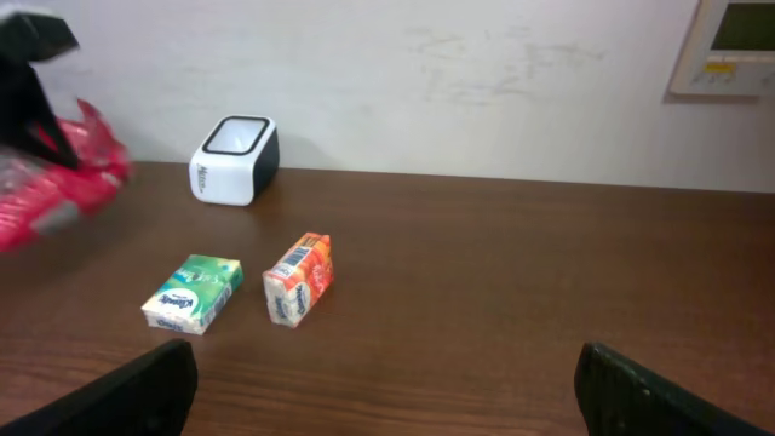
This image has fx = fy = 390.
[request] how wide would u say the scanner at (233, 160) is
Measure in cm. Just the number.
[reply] 11.9
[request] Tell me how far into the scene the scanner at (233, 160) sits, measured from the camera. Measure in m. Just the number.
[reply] 0.504
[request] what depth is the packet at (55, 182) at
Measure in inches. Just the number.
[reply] 11.7
